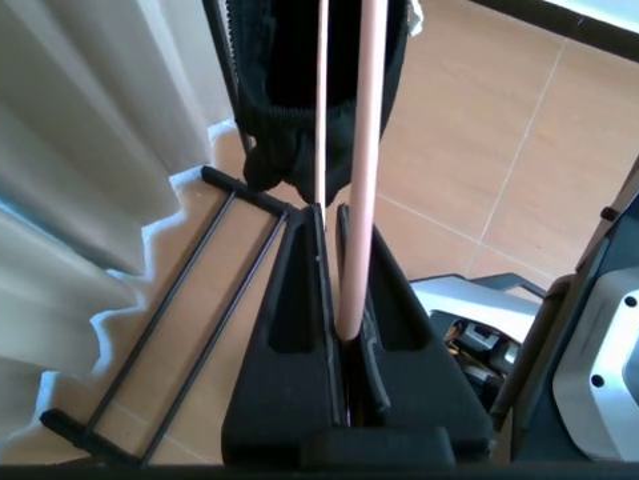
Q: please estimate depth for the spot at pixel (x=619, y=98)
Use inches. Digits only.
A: 55.4
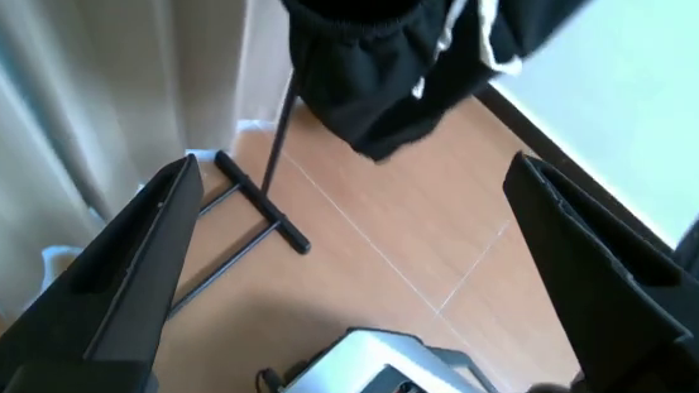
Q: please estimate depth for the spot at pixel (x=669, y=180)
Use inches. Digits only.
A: 55.5
